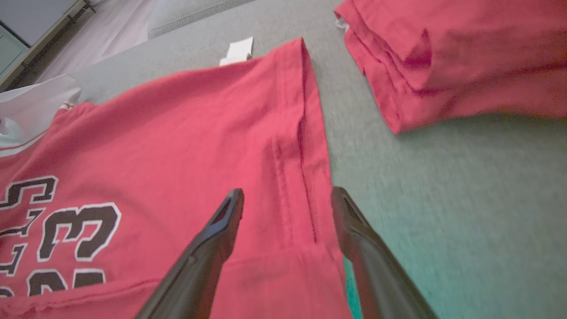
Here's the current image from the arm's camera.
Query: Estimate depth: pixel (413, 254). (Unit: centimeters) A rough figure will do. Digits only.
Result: 10
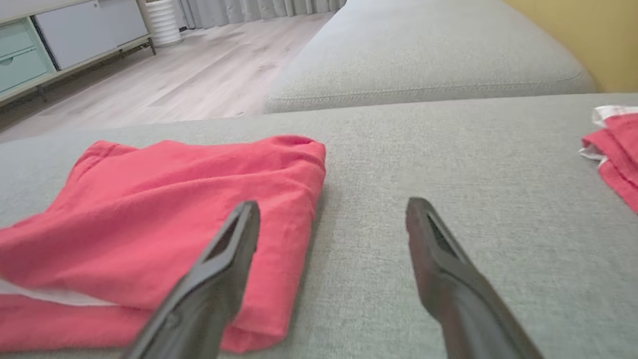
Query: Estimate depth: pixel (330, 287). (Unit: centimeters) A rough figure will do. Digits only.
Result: 20
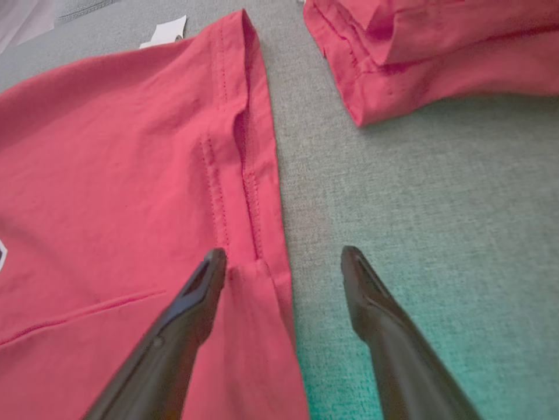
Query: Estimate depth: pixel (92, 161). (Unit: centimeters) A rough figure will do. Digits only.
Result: 15
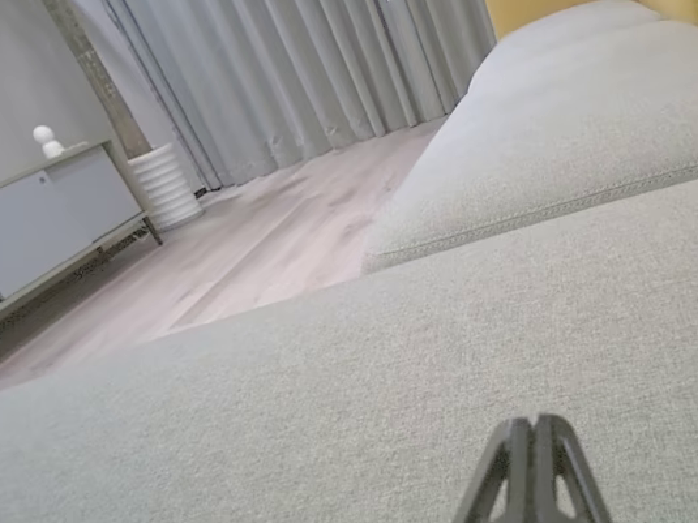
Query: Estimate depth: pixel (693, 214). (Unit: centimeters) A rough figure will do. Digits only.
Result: 35
